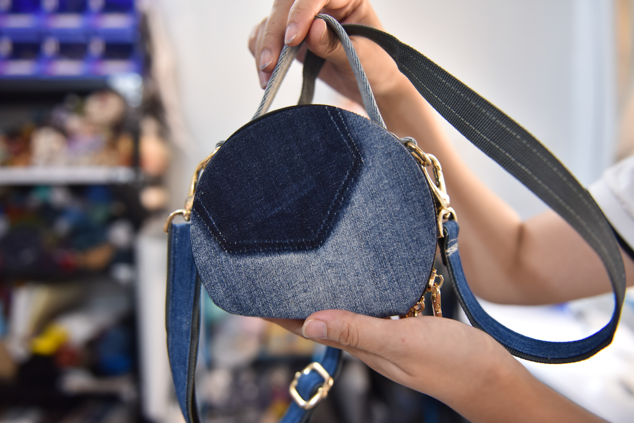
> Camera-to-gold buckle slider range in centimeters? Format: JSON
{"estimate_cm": 25.5}
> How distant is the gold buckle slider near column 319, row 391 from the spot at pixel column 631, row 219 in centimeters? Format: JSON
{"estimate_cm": 26.1}
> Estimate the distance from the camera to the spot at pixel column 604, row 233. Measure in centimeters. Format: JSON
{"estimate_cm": 18.1}
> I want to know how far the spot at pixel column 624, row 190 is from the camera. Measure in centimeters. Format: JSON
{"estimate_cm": 28.7}
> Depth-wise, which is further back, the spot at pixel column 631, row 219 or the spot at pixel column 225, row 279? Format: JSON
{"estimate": "spot at pixel column 631, row 219"}
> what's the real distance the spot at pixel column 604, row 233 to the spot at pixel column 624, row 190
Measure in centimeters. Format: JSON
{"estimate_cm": 14.5}
